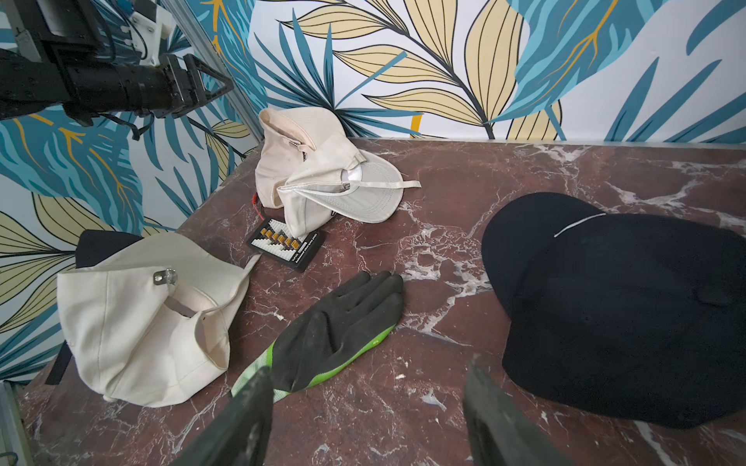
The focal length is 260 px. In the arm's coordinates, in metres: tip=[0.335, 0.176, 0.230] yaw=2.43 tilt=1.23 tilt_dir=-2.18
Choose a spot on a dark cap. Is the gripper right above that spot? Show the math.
Dark cap: at (621, 314)
Going straight down, the gripper lands at: (432, 449)
Offset right in the picture ≈ 0.147 m
Offset up in the picture ≈ 0.055 m
Picture right, in the arm's axes = (cos(yaw), sin(yaw)) = (cos(2.43), sin(2.43)) = (-0.757, 0.653)
Picture up, in the arm's axes = (-sin(yaw), cos(yaw)) = (-0.653, -0.757)
Move = offset right × picture right + offset up × picture up = 0.147 × (-0.757, 0.653) + 0.055 × (-0.653, -0.757) = (-0.147, 0.054) m
New position = tip + move = (0.335, 0.176) + (-0.147, 0.054) = (0.188, 0.230) m
Distance to move = √((-0.147)² + 0.054²) = 0.157 m
Lined up (within 0.02 m)? 0.157 ≥ 0.02, so no
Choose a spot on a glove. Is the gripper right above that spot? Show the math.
Glove: at (335, 326)
Going straight down, the gripper lands at: (432, 449)
Offset right in the picture ≈ -0.103 m
Offset up in the picture ≈ 0.117 m
Picture right, in the arm's axes = (cos(yaw), sin(yaw)) = (cos(2.43), sin(2.43)) = (-0.757, 0.653)
Picture up, in the arm's axes = (-sin(yaw), cos(yaw)) = (-0.653, -0.757)
Move = offset right × picture right + offset up × picture up = -0.103 × (-0.757, 0.653) + 0.117 × (-0.653, -0.757) = (0.002, -0.156) m
New position = tip + move = (0.335, 0.176) + (0.002, -0.156) = (0.337, 0.020) m
Distance to move = √(0.002² + (-0.156)²) = 0.156 m
Lined up (within 0.02 m)? 0.156 ≥ 0.02, so no
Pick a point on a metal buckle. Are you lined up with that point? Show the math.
Metal buckle: at (164, 277)
Going straight down, the gripper lands at: (432, 449)
Offset right in the picture ≈ -0.319 m
Offset up in the picture ≈ 0.168 m
Picture right, in the arm's axes = (cos(yaw), sin(yaw)) = (cos(2.43), sin(2.43)) = (-0.757, 0.653)
Picture up, in the arm's axes = (-sin(yaw), cos(yaw)) = (-0.653, -0.757)
Move = offset right × picture right + offset up × picture up = -0.319 × (-0.757, 0.653) + 0.168 × (-0.653, -0.757) = (0.132, -0.335) m
New position = tip + move = (0.335, 0.176) + (0.132, -0.335) = (0.467, -0.159) m
Distance to move = √(0.132² + (-0.335)²) = 0.360 m
Lined up (within 0.02 m)? 0.360 ≥ 0.02, so no
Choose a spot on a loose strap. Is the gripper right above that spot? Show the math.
Loose strap: at (383, 185)
Going straight down, the gripper lands at: (432, 449)
Offset right in the picture ≈ -0.027 m
Offset up in the picture ≈ 0.342 m
Picture right, in the arm's axes = (cos(yaw), sin(yaw)) = (cos(2.43), sin(2.43)) = (-0.757, 0.653)
Picture up, in the arm's axes = (-sin(yaw), cos(yaw)) = (-0.653, -0.757)
Move = offset right × picture right + offset up × picture up = -0.027 × (-0.757, 0.653) + 0.342 × (-0.653, -0.757) = (-0.203, -0.277) m
New position = tip + move = (0.335, 0.176) + (-0.203, -0.277) = (0.132, -0.101) m
Distance to move = √((-0.203)² + (-0.277)²) = 0.343 m
Lined up (within 0.02 m)? 0.343 ≥ 0.02, so no
